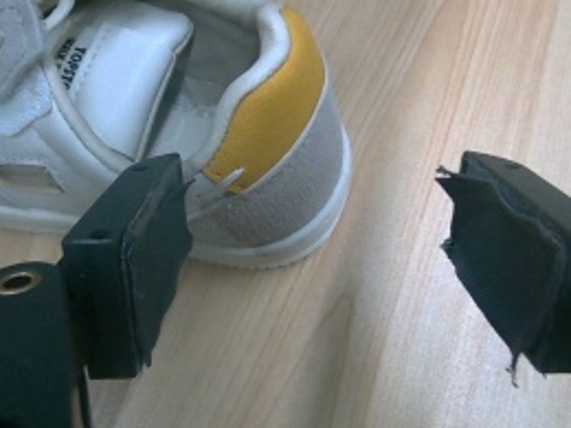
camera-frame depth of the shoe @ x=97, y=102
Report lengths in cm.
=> 11.5 cm.
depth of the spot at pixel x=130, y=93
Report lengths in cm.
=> 11.6 cm.
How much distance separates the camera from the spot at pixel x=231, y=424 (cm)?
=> 13.7 cm.
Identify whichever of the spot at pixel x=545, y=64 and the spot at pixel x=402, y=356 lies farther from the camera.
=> The spot at pixel x=545, y=64.
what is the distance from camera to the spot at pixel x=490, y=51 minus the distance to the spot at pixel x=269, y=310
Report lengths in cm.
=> 3.5 cm.
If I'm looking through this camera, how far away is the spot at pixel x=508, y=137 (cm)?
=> 16.8 cm.
